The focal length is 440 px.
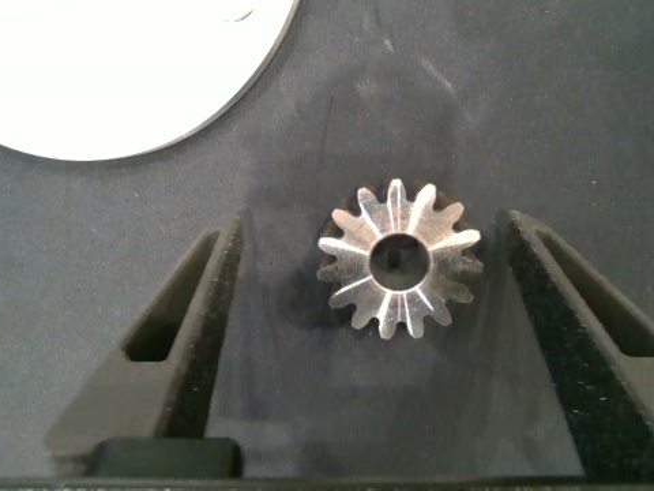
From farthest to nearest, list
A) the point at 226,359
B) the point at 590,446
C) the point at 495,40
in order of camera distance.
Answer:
the point at 226,359, the point at 495,40, the point at 590,446

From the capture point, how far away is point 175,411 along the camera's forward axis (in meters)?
0.07

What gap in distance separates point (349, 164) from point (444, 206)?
31 millimetres

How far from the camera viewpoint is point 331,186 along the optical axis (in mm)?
135

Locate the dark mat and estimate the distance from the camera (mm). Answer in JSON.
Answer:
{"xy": [601, 109], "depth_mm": 123}

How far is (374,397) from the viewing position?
0.15 metres

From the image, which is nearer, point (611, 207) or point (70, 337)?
point (611, 207)

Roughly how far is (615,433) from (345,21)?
4.57 inches

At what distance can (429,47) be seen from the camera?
0.12 m

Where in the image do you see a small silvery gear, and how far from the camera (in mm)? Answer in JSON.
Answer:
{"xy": [401, 258], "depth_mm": 128}

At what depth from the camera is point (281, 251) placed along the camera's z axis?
0.14 metres

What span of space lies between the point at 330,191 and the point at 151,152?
0.06 m

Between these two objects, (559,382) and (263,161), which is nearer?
(559,382)

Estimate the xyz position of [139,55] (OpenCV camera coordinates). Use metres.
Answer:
(-0.053, -0.054, 0.125)

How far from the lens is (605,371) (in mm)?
76

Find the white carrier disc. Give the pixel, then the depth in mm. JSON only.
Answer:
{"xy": [96, 82], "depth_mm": 128}

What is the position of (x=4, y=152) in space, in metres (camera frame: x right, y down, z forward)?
(-0.103, -0.030, 0.141)

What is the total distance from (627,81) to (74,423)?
152mm

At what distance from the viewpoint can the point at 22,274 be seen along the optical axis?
0.15m

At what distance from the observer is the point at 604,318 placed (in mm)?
90
